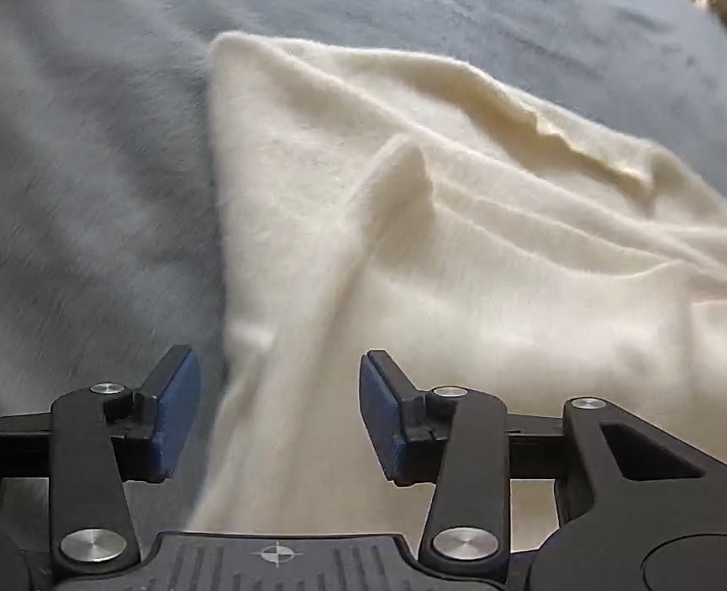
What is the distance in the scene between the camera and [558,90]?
1.580ft

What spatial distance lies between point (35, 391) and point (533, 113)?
0.328m

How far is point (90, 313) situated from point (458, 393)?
15.7 centimetres

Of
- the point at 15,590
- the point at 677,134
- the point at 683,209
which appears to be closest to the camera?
the point at 15,590

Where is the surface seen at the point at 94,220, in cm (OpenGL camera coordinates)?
(-10.8, 2.9, -23.8)

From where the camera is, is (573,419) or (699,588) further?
(573,419)

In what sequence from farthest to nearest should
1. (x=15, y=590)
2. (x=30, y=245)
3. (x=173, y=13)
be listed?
(x=173, y=13) → (x=30, y=245) → (x=15, y=590)

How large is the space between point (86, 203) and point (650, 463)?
22.9cm

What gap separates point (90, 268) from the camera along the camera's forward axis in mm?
226

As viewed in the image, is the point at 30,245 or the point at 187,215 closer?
the point at 30,245

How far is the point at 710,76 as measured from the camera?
0.739 metres

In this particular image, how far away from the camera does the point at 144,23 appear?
31.8 cm

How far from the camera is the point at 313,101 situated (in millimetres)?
286

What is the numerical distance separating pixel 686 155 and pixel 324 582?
1.919 ft

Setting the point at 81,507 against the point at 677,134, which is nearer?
the point at 81,507

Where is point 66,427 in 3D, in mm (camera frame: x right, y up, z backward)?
(-45, -21, -88)

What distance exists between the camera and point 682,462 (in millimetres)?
82

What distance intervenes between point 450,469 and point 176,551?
40mm

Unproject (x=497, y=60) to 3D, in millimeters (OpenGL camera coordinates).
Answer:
(110, 181, -465)

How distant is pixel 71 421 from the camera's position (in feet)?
0.296

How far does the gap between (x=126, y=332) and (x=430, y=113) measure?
0.216 m

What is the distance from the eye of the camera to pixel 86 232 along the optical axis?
0.765 ft

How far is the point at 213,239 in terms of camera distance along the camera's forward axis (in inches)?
10.11
